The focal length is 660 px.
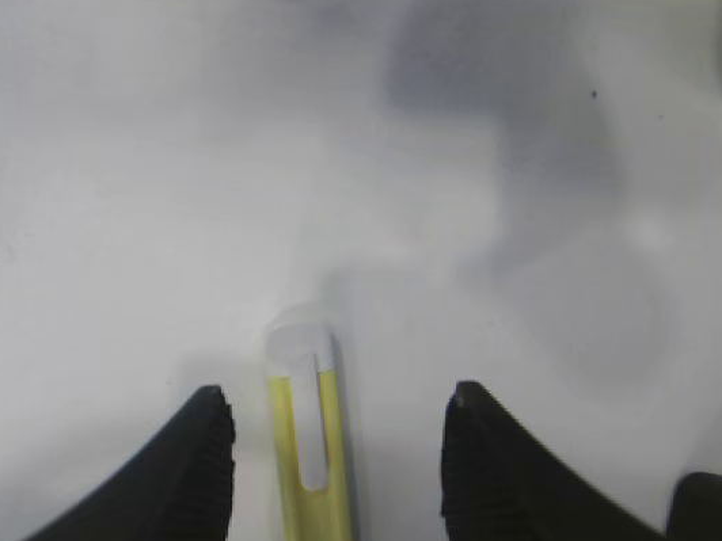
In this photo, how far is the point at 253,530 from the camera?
0.154 meters

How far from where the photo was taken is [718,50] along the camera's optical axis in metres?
0.174

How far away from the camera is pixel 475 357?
16.3cm

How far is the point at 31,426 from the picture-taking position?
146 mm

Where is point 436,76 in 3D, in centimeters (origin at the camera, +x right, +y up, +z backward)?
(1.8, 4.7, -16.2)

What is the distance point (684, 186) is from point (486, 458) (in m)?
0.113

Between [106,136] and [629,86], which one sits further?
[629,86]

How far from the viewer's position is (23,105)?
0.146m

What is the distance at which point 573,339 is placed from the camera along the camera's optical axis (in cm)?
16.7

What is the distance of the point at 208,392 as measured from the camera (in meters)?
0.111

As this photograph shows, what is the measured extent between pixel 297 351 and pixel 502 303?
5.2cm

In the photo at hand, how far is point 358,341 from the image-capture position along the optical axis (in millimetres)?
158

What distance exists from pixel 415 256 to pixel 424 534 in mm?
66

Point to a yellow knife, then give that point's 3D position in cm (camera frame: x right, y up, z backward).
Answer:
(312, 492), at (-1.1, -5.0, -14.9)

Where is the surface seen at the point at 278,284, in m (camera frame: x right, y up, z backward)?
(-0.019, -0.003, -0.155)
